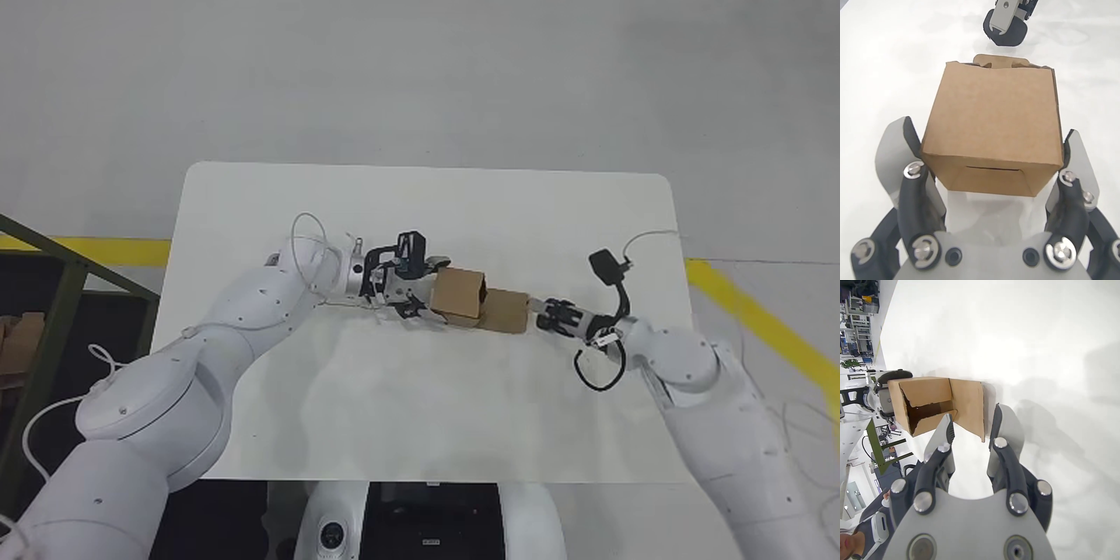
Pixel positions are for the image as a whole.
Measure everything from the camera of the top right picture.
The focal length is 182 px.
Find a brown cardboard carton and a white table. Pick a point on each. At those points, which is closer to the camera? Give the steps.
Brown cardboard carton: at (991, 123), depth: about 10.3 cm
White table: at (858, 78), depth: about 24.1 cm
Depths: 10.3 < 24.1
Answer: brown cardboard carton
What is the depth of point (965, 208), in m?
0.158
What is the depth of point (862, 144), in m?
0.188
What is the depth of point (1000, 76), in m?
0.127
